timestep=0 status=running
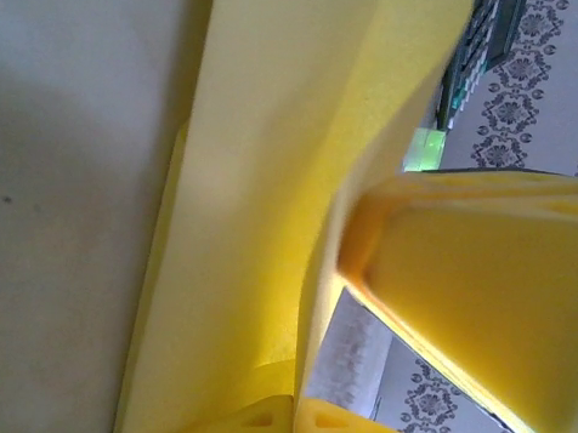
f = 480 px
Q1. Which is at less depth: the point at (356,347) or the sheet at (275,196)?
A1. sheet at (275,196)

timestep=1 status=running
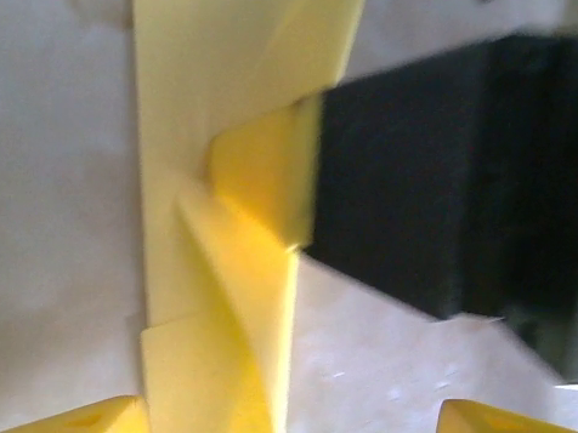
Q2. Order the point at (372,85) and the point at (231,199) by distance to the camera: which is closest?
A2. point at (372,85)

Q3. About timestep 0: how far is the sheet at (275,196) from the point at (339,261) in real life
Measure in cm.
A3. 1.6

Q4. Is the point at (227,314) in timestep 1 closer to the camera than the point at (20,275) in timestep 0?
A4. No.

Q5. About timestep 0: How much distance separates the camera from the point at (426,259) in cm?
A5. 7.1

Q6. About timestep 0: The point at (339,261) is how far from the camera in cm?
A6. 8.0

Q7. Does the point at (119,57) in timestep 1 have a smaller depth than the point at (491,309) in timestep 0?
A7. No.

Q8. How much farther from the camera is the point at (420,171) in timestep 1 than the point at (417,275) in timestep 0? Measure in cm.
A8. 2.5

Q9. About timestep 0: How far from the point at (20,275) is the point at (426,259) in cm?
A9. 5.3

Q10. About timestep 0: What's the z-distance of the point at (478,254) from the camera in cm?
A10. 6.9

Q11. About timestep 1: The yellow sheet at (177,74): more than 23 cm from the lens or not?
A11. No.

